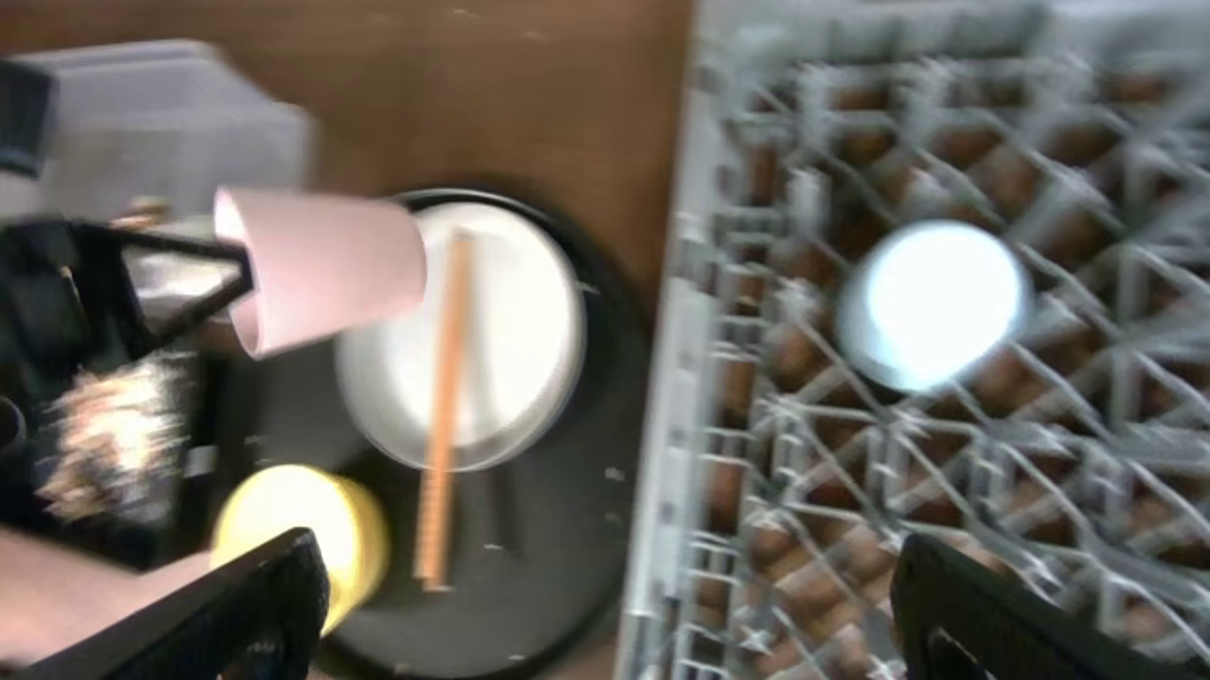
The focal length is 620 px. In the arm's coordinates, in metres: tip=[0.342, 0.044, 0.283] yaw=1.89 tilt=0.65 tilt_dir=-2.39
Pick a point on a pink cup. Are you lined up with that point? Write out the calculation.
Pink cup: pixel (333, 246)
Going straight down, the gripper lands at: (750, 469)
Gap right in the picture ≈ -0.212 m
Gap up in the picture ≈ 0.122 m
Picture right, in the arm's axes = (cos(yaw), sin(yaw)) = (cos(1.89), sin(1.89)) = (-0.314, 0.949)
Picture up, in the arm's axes = (-sin(yaw), cos(yaw)) = (-0.949, -0.314)
Move = gap right · picture right + gap up · picture up = -0.212 · (-0.314, 0.949) + 0.122 · (-0.949, -0.314) = (-0.049, -0.239) m
New position = tip + move = (0.342, 0.044) + (-0.049, -0.239) = (0.293, -0.195) m
Distance to move = √((-0.049)² + (-0.239)²) = 0.244 m
Lined up (within 0.02 m)? 0.244 ≥ 0.02, so no
